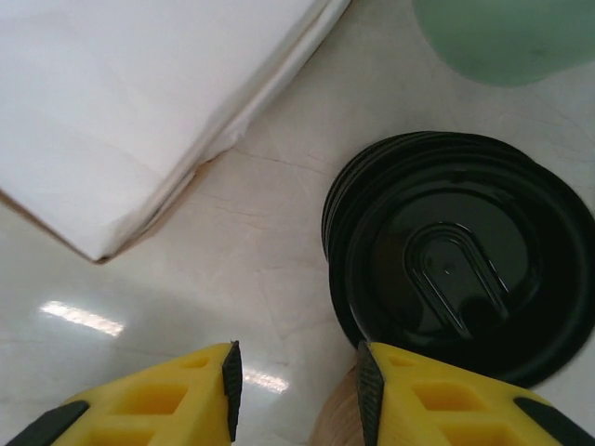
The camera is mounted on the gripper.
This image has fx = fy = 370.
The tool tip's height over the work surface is 4.3 inches.
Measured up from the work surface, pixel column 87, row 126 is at 2.4 inches.
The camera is 7.7 inches above the work surface.
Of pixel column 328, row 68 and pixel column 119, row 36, pixel column 119, row 36 is higher.
